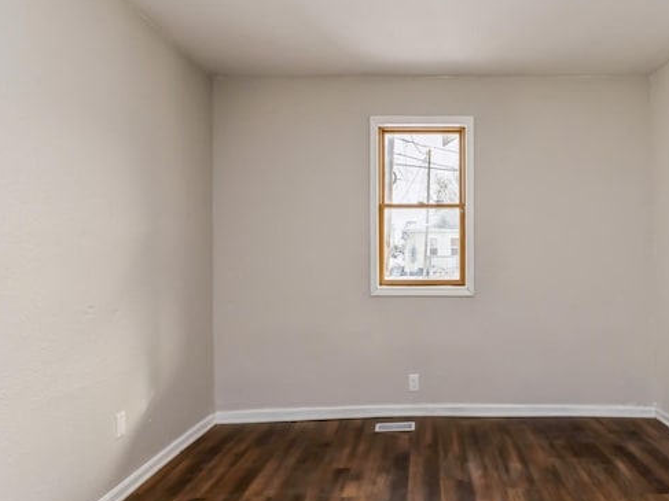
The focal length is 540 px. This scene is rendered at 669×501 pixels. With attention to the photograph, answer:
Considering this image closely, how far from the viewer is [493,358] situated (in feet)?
13.5

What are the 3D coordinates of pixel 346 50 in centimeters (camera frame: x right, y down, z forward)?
(9, -133, 368)

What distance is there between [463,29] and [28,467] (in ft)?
10.4

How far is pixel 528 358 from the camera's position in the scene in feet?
13.4

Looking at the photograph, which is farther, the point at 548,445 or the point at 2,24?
the point at 548,445

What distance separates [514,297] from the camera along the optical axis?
4.11 meters

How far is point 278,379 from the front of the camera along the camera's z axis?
13.7 ft

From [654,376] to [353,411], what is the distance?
7.62ft

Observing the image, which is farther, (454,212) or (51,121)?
(454,212)

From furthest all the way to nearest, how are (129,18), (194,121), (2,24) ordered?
(194,121) > (129,18) > (2,24)

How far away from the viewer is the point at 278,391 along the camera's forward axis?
4.18 m

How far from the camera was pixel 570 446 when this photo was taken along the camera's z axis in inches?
133

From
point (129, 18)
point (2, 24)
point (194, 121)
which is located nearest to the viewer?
point (2, 24)

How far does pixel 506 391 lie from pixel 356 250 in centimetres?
160

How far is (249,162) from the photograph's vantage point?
4265 millimetres

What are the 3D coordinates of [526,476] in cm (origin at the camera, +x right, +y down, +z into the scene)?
(108, 127, 293)

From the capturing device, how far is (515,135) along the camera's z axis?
164 inches

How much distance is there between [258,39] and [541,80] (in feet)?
7.09

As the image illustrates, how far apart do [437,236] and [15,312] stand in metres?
2.96

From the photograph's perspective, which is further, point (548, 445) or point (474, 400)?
point (474, 400)

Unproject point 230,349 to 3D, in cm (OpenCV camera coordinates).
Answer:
(-81, 77, 421)

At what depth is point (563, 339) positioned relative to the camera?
13.4ft

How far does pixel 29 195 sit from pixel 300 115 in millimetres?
2400
